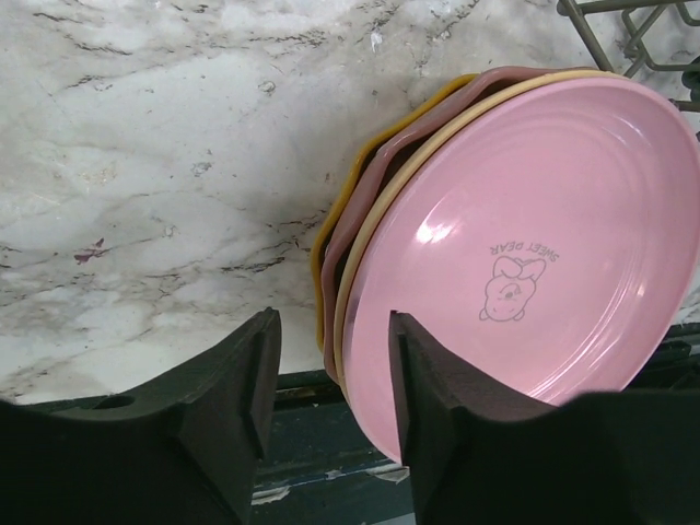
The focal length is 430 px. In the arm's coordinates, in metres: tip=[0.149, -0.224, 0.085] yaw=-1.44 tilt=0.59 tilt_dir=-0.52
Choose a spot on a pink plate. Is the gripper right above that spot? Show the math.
Pink plate: at (538, 245)
Where the gripper would land: (283, 249)
Error right in the image ~ 0.116 m
Error up in the image ~ 0.002 m
Image right, in the arm's axes = (cos(yaw), sin(yaw)) = (cos(-1.44), sin(-1.44)) = (0.130, -0.991)
Image up, in the arm's axes = (-sin(yaw), cos(yaw)) = (0.991, 0.130)
Move = error right * image right + error up * image up = 0.116 * (0.130, -0.991) + 0.002 * (0.991, 0.130) = (0.017, -0.115) m
Goal = tip + move = (0.149, -0.224) + (0.017, -0.115) = (0.166, -0.339) m
Length of the move = sqrt(0.017**2 + (-0.115)**2) = 0.116 m
Lined up (within 0.02 m)? 0.116 >= 0.02, so no
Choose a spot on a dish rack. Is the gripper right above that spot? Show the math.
Dish rack: at (636, 49)
Where the gripper would land: (283, 249)
Error right in the image ~ 0.205 m
Error up in the image ~ 0.093 m
Image right, in the arm's axes = (cos(yaw), sin(yaw)) = (cos(-1.44), sin(-1.44)) = (0.130, -0.991)
Image up, in the arm's axes = (-sin(yaw), cos(yaw)) = (0.991, 0.130)
Move = error right * image right + error up * image up = 0.205 * (0.130, -0.991) + 0.093 * (0.991, 0.130) = (0.119, -0.191) m
Goal = tip + move = (0.149, -0.224) + (0.119, -0.191) = (0.268, -0.415) m
Length of the move = sqrt(0.119**2 + (-0.191)**2) = 0.225 m
Lined up (within 0.02 m)? 0.225 >= 0.02, so no
